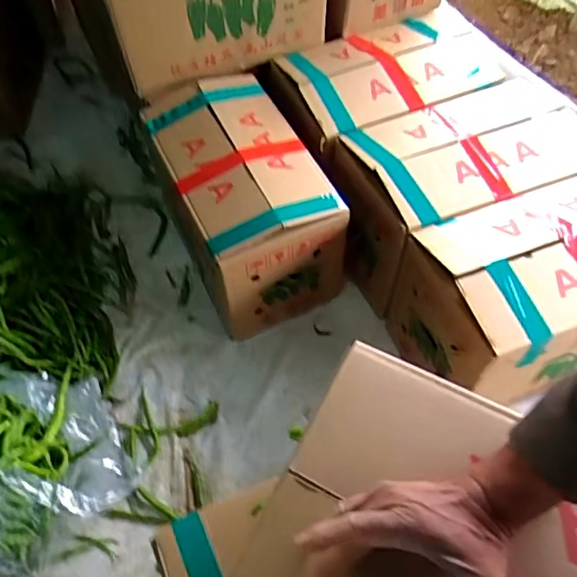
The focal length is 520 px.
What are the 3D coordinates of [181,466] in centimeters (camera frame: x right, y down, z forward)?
(-24.5, 40.5, 115.0)

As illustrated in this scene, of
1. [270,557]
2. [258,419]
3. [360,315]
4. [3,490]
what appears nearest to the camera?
[270,557]

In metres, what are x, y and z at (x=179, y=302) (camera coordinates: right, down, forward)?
(-0.300, 0.039, 1.409)

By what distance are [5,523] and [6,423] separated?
0.627ft

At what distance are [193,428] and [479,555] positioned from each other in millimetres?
922

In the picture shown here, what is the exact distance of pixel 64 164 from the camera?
1.809m

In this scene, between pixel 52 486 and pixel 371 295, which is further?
pixel 371 295

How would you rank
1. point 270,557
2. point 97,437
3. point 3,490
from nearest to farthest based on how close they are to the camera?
1. point 270,557
2. point 3,490
3. point 97,437

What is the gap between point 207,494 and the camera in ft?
3.747

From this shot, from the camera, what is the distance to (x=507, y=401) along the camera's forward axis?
3.903 ft

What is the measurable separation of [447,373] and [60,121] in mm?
1434

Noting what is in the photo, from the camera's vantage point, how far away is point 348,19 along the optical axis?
1.368 meters

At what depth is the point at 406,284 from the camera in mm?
1156

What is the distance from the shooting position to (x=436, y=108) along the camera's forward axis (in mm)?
1272

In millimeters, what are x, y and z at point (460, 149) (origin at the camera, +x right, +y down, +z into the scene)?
(370, -297, 1168)

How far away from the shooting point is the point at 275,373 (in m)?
1.300

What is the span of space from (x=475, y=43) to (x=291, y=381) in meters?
1.001

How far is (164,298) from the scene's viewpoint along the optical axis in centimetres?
143.5

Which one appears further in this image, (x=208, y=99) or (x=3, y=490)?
(x=208, y=99)

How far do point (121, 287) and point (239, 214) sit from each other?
492mm

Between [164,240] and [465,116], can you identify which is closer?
[465,116]

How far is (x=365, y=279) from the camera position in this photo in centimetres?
132.9

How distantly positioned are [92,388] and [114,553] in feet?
1.195
